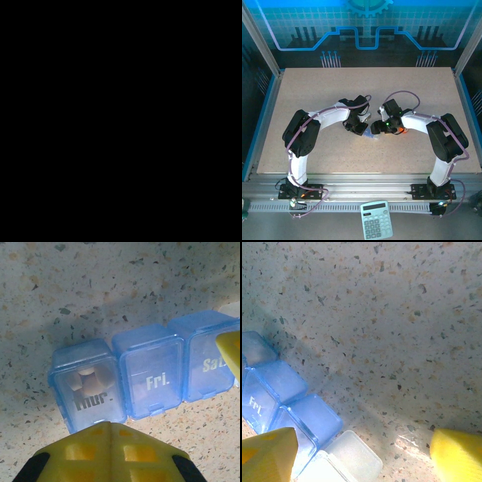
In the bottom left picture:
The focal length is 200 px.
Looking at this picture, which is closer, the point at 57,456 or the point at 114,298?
the point at 57,456

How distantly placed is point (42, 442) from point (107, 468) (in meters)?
0.069

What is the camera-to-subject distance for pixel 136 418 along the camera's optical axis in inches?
3.73

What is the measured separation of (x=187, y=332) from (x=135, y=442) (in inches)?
1.94

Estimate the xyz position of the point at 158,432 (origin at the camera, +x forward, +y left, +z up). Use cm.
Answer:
(12.9, -2.5, -4.6)

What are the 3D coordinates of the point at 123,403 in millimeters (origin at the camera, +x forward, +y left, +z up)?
(91, -1, -19)

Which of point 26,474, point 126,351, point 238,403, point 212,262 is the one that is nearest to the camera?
point 26,474

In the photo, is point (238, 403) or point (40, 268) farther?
point (238, 403)

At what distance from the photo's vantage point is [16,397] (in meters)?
0.097

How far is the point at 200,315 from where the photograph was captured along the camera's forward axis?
0.321 feet

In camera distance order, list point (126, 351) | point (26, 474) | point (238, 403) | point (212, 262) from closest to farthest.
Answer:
point (26, 474), point (126, 351), point (212, 262), point (238, 403)

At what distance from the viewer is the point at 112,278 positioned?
9.0 centimetres

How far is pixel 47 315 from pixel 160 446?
0.238 ft

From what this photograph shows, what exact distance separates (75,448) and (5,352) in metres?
0.056

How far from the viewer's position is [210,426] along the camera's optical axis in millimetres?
138

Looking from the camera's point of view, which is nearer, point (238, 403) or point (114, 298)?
point (114, 298)

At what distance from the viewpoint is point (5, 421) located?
0.330ft

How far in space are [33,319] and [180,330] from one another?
67mm

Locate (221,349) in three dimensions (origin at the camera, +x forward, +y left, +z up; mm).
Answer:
(75, -38, 5)

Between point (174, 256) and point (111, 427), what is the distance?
0.275 feet

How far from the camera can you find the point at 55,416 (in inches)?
4.20

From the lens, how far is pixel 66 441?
0.070 meters

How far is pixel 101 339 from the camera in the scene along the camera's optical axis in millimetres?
96
